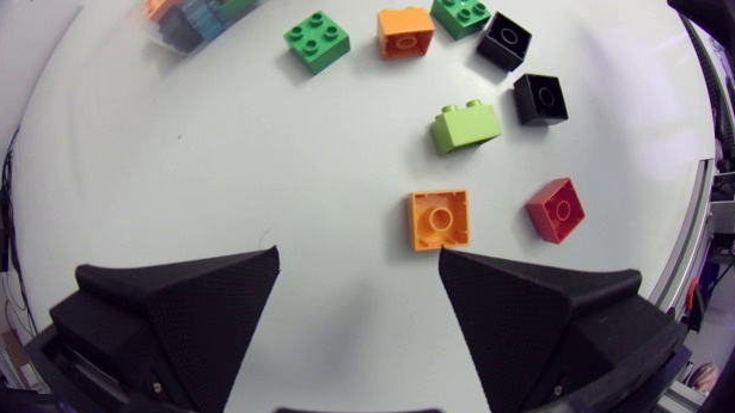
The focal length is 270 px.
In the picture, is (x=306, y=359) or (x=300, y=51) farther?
(x=306, y=359)

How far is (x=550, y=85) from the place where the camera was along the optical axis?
0.147 metres

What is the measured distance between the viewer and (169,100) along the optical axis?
0.535ft

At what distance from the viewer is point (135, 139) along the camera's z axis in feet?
0.538

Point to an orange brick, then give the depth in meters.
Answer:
[441, 220], 0.151 meters

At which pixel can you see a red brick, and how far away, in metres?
(555, 210), 0.148 metres

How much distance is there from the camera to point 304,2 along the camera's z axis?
0.529 feet

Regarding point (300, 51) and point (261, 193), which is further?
point (261, 193)

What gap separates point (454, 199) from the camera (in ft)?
0.504

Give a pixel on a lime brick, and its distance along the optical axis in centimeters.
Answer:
(466, 125), 13.3 centimeters

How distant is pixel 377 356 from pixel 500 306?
129 millimetres

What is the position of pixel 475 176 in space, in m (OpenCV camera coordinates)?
(0.069, -0.019, 0.164)

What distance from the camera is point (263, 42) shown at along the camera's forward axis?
16.2 centimetres

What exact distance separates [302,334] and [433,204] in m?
0.121

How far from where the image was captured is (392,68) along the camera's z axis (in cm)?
16.2

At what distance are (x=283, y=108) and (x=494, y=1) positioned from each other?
19.5 centimetres

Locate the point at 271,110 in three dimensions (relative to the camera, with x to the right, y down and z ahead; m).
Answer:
(-0.063, -0.063, 0.163)

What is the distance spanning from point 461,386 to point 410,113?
204 millimetres

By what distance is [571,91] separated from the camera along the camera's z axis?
0.531ft
